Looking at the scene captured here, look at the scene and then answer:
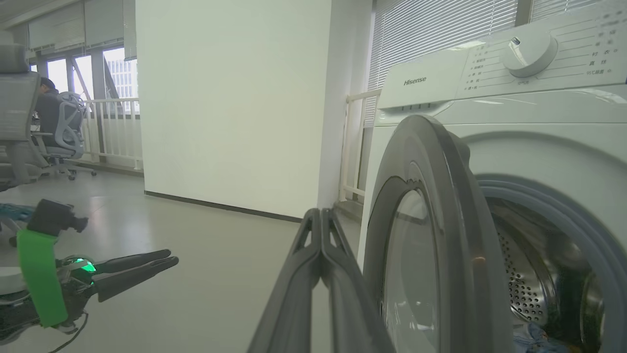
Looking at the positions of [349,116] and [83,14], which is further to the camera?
[83,14]

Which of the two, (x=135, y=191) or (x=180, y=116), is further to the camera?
(x=135, y=191)

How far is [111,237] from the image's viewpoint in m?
1.52

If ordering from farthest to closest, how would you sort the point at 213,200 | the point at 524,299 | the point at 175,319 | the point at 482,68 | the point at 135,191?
the point at 135,191
the point at 213,200
the point at 175,319
the point at 524,299
the point at 482,68

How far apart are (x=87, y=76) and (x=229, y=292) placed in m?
3.63

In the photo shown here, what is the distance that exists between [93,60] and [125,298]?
3384 millimetres

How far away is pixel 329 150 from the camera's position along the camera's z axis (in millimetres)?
1952

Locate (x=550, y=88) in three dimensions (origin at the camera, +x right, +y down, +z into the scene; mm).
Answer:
(280, -126, 266)

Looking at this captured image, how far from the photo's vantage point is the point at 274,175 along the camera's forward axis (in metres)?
1.98

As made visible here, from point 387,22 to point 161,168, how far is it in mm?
2468

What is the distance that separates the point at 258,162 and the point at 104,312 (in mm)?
1363

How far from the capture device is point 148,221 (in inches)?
72.52

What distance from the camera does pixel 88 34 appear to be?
276.3cm

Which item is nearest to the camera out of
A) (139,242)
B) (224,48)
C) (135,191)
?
(139,242)

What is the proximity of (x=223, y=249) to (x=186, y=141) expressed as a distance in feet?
3.97

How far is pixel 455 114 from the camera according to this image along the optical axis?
0.38 metres

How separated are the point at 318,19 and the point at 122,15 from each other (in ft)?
8.09

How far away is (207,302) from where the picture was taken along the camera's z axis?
41.16 inches

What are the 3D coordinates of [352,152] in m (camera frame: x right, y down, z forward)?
(0.363, -0.392, 2.135)

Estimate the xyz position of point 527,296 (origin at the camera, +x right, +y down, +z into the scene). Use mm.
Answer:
(544, 252, 578)

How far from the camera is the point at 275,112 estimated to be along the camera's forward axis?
1.88m

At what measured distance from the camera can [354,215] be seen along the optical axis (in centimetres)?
213.4

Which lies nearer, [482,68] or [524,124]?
[524,124]
